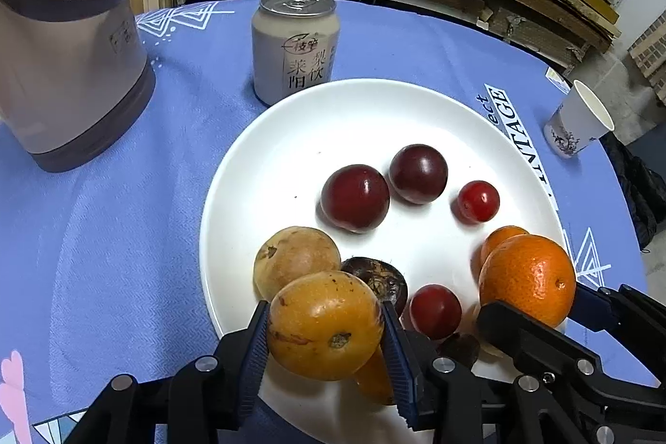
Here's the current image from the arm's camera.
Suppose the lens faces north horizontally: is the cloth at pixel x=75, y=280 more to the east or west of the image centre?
west

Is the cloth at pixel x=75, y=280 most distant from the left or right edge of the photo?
right

